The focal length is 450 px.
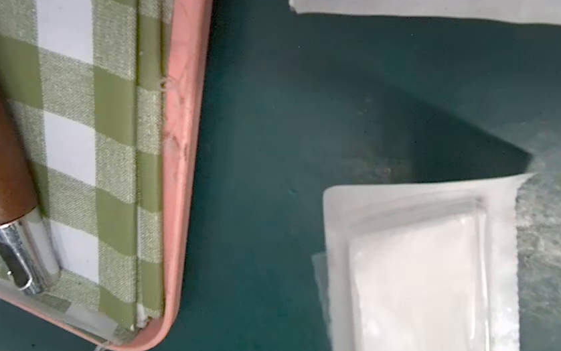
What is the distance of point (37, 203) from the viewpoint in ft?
0.690

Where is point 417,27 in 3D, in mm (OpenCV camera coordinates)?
(42, -42, 130)

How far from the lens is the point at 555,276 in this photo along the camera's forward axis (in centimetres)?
13.8

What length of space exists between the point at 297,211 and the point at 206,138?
4.3 cm

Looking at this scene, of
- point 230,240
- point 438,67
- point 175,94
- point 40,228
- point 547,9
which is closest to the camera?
point 547,9

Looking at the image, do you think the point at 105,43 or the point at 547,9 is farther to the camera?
the point at 105,43

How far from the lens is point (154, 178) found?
182 mm

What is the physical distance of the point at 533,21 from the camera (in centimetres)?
11.3

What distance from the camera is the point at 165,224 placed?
0.194 meters

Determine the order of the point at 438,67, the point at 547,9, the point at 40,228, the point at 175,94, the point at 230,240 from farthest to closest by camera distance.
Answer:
the point at 40,228
the point at 230,240
the point at 175,94
the point at 438,67
the point at 547,9

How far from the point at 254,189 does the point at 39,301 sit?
127 mm

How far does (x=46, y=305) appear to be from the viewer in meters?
0.233

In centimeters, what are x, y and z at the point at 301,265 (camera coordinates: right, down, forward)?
(0.9, 3.3, 17.9)

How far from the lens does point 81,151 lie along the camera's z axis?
0.194m

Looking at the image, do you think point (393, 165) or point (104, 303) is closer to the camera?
point (393, 165)

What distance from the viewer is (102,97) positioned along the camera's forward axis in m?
0.178

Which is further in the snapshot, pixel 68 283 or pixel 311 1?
pixel 68 283

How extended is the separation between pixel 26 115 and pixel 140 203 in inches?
2.24

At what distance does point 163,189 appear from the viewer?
0.611 feet

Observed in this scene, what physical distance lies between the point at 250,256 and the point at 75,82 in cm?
9.0

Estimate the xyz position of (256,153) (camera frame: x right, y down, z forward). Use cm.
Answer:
(-0.8, -0.8, 16.9)

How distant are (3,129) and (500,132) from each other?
184 millimetres

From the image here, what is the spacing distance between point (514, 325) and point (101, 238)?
16.8 centimetres
